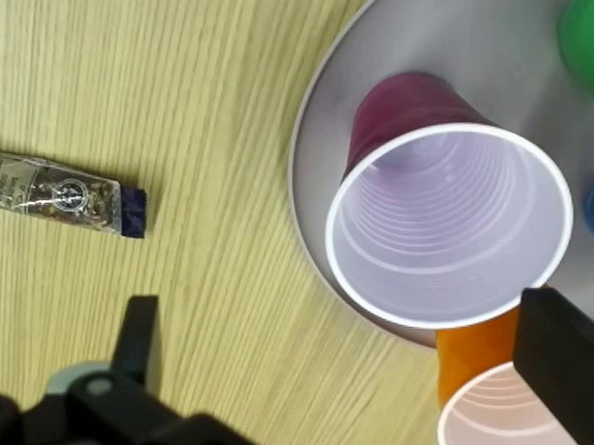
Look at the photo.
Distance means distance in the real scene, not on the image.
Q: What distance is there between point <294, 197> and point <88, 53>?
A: The segment joining point <294, 197> and point <88, 53> has a length of 0.139m.
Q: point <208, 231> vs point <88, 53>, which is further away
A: Of the two, point <208, 231> and point <88, 53>, the farther is point <208, 231>.
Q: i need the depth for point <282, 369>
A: In camera coordinates, point <282, 369> has a depth of 0.459m.
